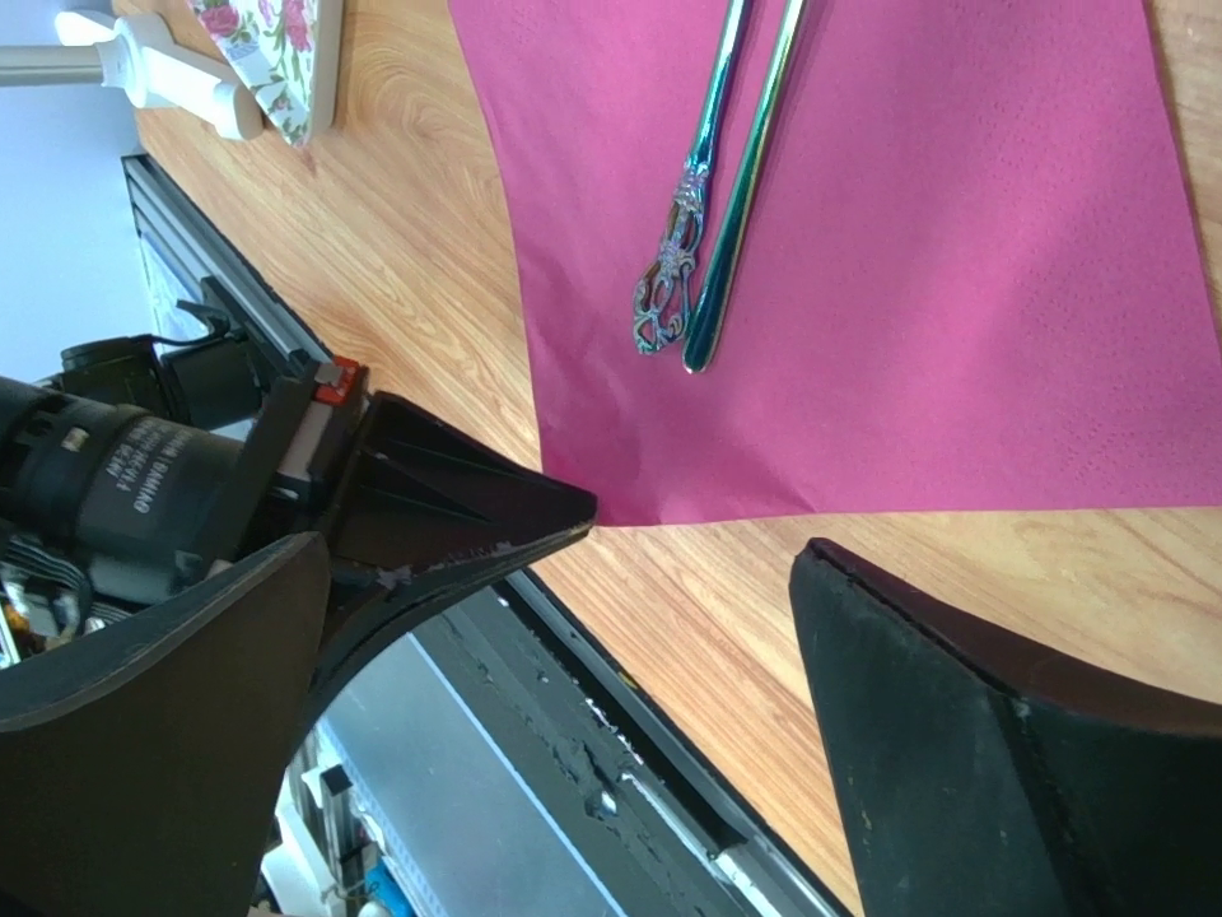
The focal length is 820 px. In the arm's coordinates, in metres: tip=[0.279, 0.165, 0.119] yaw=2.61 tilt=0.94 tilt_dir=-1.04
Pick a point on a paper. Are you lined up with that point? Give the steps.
Paper: at (968, 364)
Going straight down, the gripper lands at: (883, 394)
Gap right in the image ≈ 0.020 m
Gap up in the image ≈ 0.014 m
Image right, in the arm's axes = (cos(yaw), sin(yaw)) = (cos(2.61), sin(2.61)) = (-0.862, 0.507)
Image up, in the arm's axes = (-sin(yaw), cos(yaw)) = (-0.507, -0.862)
Move = gap right * image right + gap up * image up = 0.020 * (-0.862, 0.507) + 0.014 * (-0.507, -0.862) = (-0.024, -0.002) m
Target = tip + move = (0.279, 0.165) + (-0.024, -0.002) = (0.255, 0.163) m
Length of the move = sqrt((-0.024)^2 + (-0.002)^2) = 0.024 m
Lined up (within 0.02 m)? 0.024 >= 0.02, so no
